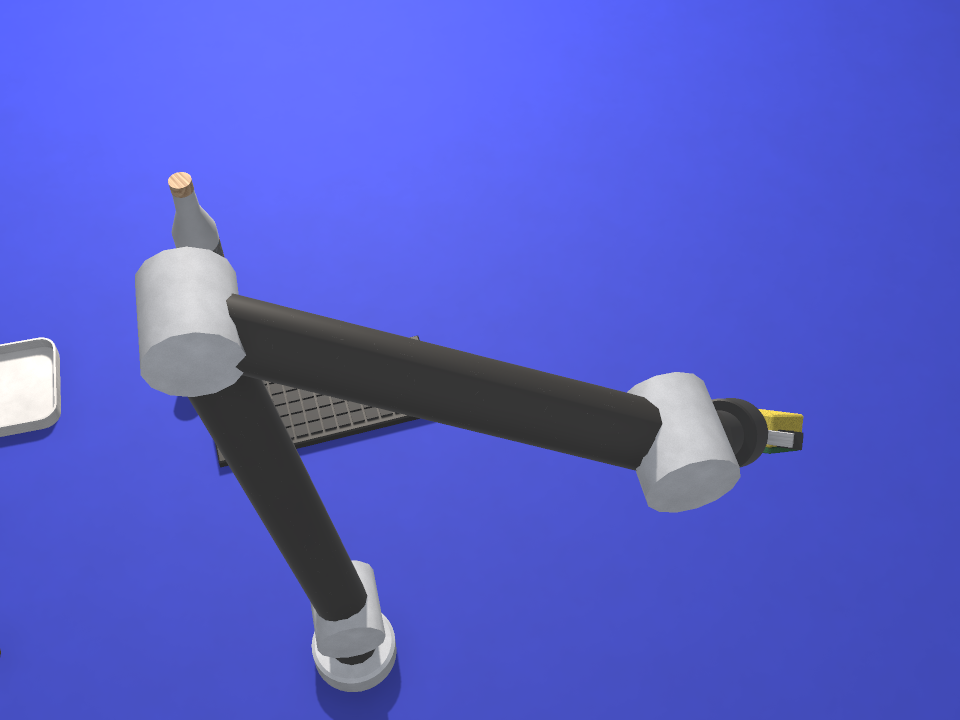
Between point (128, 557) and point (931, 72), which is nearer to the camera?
point (128, 557)

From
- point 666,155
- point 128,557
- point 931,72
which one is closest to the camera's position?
point 128,557

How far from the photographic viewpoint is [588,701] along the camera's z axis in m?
1.319

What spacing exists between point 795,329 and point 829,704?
54.6 cm

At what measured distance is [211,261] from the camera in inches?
32.37

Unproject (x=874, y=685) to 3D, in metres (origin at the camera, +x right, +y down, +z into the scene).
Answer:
(0.456, 0.376, 1.330)

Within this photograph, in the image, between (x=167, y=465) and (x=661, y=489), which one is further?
(x=167, y=465)

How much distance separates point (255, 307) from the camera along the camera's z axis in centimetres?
81.4

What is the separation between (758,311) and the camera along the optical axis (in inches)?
65.34

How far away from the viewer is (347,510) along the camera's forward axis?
1465 millimetres

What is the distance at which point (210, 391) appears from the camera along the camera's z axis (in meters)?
0.830

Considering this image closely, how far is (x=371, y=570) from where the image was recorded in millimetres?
1270

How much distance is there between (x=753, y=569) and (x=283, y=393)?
0.652m

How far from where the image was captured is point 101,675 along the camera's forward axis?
4.383ft

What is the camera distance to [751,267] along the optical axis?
5.609 ft

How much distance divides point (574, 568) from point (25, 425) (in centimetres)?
74.5

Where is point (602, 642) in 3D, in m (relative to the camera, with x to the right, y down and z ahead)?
(0.145, 0.334, 1.361)

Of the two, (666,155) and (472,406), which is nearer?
(472,406)

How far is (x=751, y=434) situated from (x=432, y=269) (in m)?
0.795

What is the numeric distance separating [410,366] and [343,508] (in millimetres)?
684

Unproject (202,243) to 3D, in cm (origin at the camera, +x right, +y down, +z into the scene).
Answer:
(-37.4, -15.7, 155.1)

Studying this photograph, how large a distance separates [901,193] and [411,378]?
124.1cm

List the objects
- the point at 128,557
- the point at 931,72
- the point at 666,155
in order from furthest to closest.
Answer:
1. the point at 931,72
2. the point at 666,155
3. the point at 128,557
